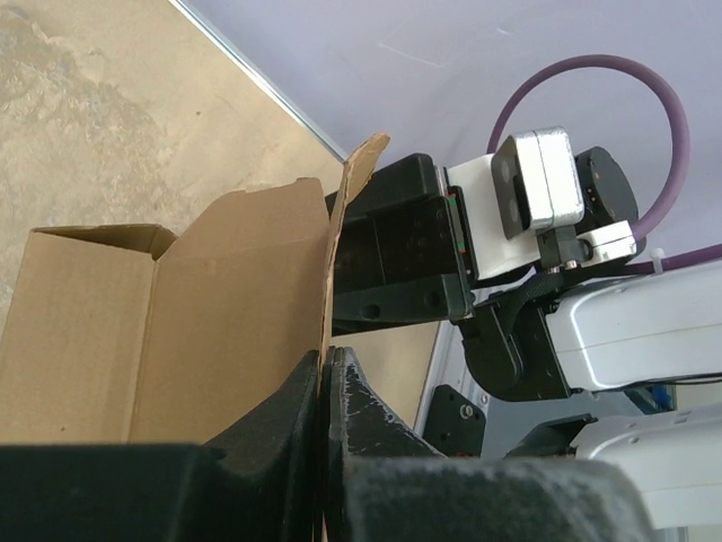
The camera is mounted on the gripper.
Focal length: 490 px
Measured from the camera, the spot at (384, 124) is 49.7 centimeters away.
Looking through the camera, the spot at (225, 27) is about 44.3 centimeters away.
The range from the camera to the spot at (530, 352) is 28.3 centimeters.
Measured from the camera, the spot at (595, 481) is 3.2 centimeters away.
In this image, the depth of the spot at (331, 117) is roughly 48.7 centimeters.
From the viewpoint of this photo, the spot at (706, 174) is 43.7 centimeters away.
From the spot at (595, 481) to the spot at (225, 27) it is 49.5 centimeters.
